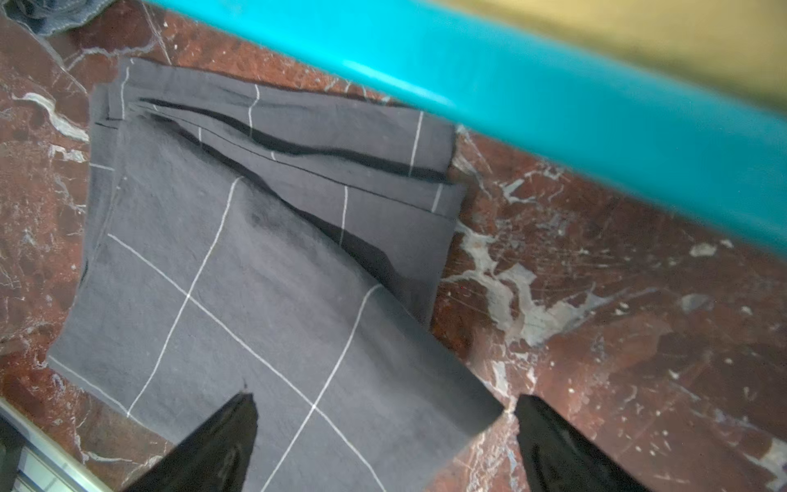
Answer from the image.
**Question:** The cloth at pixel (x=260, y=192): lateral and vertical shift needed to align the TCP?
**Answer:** left 0.075 m, up 0.042 m

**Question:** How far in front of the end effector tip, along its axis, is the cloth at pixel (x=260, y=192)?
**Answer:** 0.097 m

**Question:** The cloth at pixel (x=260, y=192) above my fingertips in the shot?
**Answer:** yes

